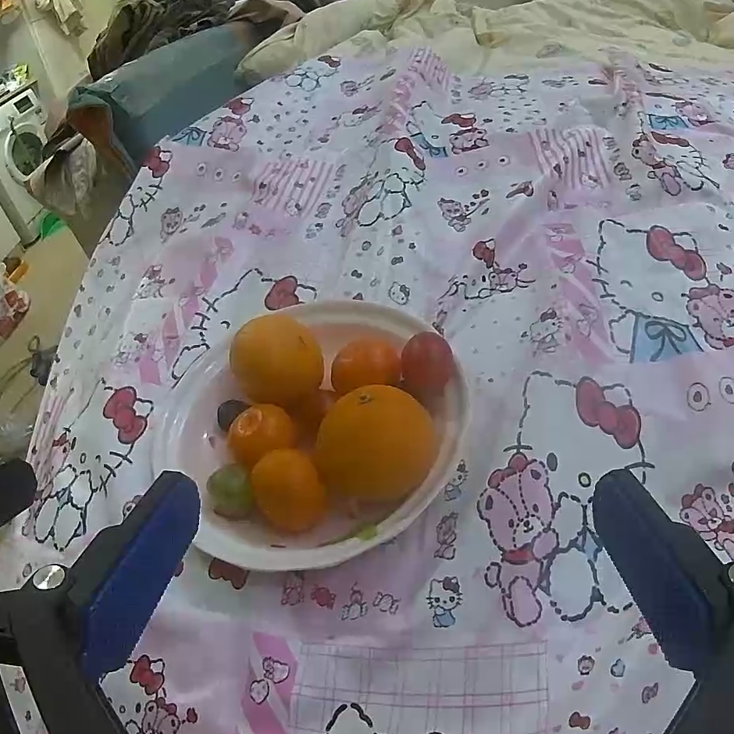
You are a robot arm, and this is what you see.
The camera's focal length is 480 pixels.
**Question:** For a two-finger grasp, how wide is the tomato near [425, 356]?
**Answer:** ~2.9 centimetres

**Question:** Tell me the distance from the camera to the white plate near [190, 444].
**Answer:** ~29.0 centimetres

